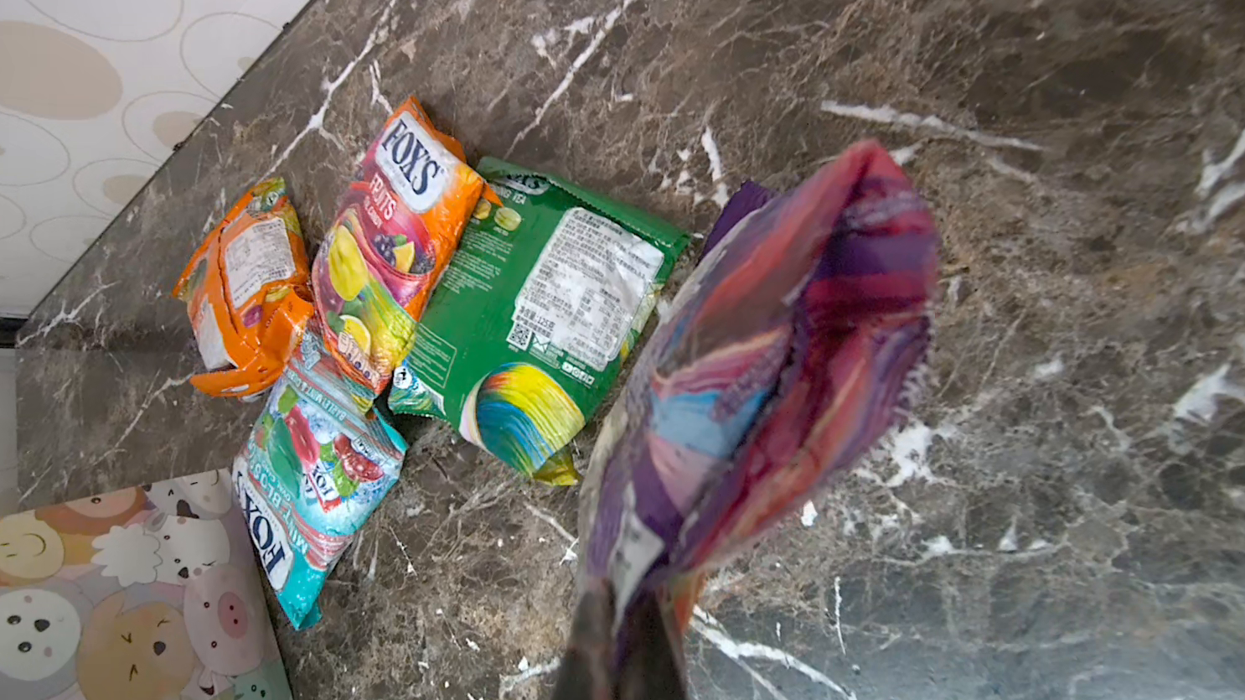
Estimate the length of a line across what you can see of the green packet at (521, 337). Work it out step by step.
Real size ~ 12.5 cm
Opposite edges: (475, 443), (587, 191)
Size in pixels = sqrt((587 - 475)**2 + (443 - 191)**2) = 276 px
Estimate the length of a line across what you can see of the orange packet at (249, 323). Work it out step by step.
Real size ~ 13.4 cm
Opposite edges: (227, 214), (264, 390)
Size in pixels = sqrt((264 - 227)**2 + (390 - 214)**2) = 180 px
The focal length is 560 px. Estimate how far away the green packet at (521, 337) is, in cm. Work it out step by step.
Distance = focal length * real size / size in pixels = 560 * 12.5 / 276 = 25.4 cm
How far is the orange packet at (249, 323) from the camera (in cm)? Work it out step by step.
Distance = focal length * real size / size in pixels = 560 * 13.4 / 180 = 41.7 cm
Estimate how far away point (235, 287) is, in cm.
39.3
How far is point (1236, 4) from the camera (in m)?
0.19
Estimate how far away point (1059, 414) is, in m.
0.20
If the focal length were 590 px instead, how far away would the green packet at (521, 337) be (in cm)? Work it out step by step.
Distance = focal length * real size / size in pixels = 590 * 12.5 / 276 = 26.7 cm
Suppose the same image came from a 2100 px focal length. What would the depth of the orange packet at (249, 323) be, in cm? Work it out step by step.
Distance = focal length * real size / size in pixels = 2100 * 13.4 / 180 = 156.3 cm
